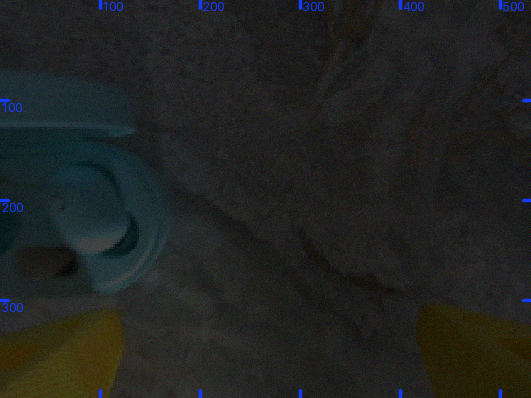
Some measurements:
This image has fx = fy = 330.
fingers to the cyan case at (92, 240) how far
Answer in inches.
About 2.1 inches.
